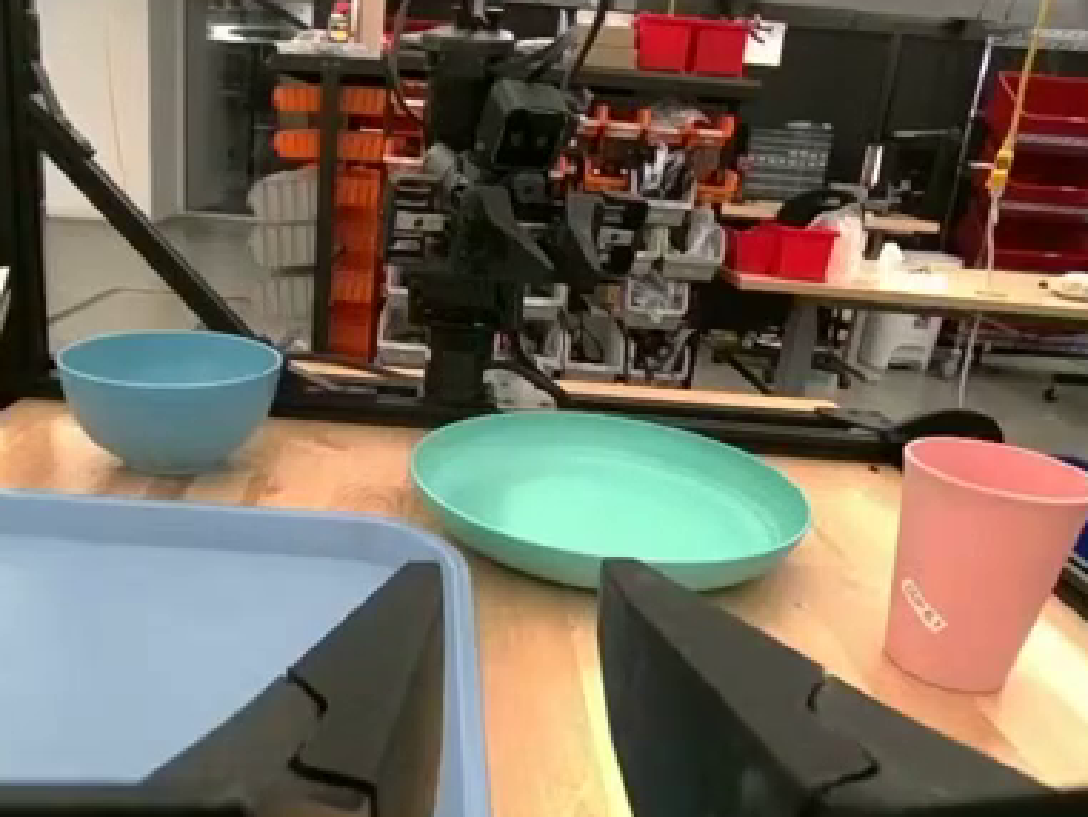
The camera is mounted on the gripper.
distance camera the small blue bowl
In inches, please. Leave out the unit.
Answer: 22.8
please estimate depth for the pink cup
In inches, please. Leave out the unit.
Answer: 15.8
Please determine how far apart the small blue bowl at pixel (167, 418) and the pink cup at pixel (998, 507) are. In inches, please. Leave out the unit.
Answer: 17.7
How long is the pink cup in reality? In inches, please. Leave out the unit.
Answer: 4.8
